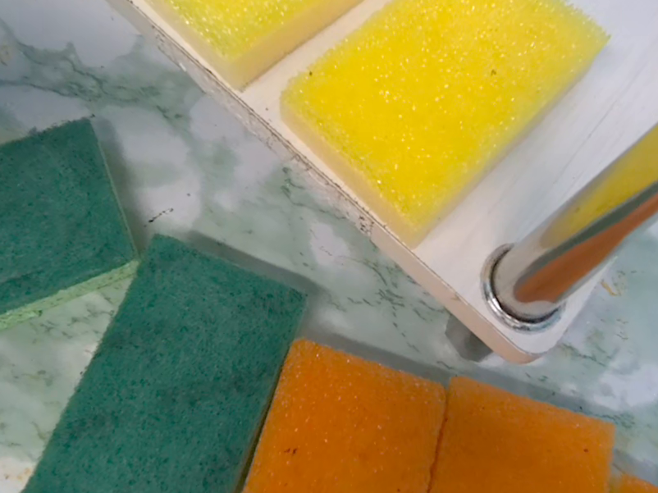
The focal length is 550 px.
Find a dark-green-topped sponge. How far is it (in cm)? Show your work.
Position in the image: (133, 482)
Edges: (78, 385), (250, 454)
Size in pixels = √((250 - 78)² + (454 - 385)²) = 185 px
Actual size ≈ 6.9 cm
Distance = focal length × actual size / size in pixels = 550 × 6.9 / 185 = 20.5 cm
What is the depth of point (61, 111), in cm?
27.2
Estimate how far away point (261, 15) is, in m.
0.198
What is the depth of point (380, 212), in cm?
19.4
